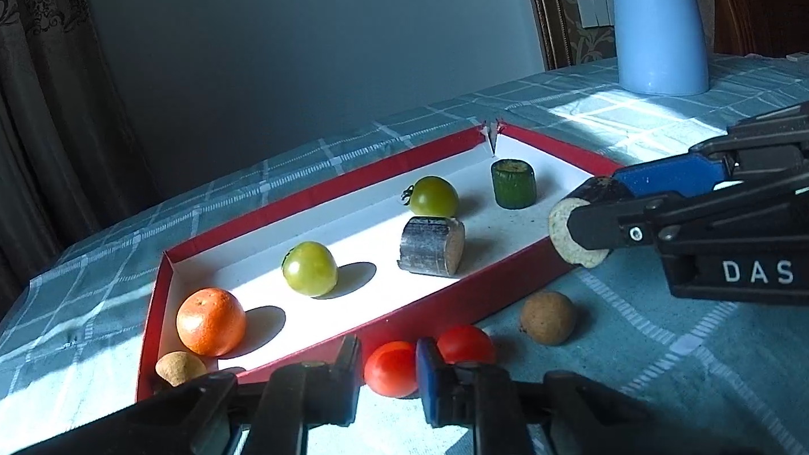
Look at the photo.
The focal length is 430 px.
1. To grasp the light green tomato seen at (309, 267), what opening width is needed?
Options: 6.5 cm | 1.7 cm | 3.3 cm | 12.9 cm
3.3 cm
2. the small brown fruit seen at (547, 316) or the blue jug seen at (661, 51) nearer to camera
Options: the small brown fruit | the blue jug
the small brown fruit
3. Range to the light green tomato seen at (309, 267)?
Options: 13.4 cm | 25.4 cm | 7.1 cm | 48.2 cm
25.4 cm
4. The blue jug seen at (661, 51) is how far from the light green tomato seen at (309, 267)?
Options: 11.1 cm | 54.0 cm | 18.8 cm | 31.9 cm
54.0 cm
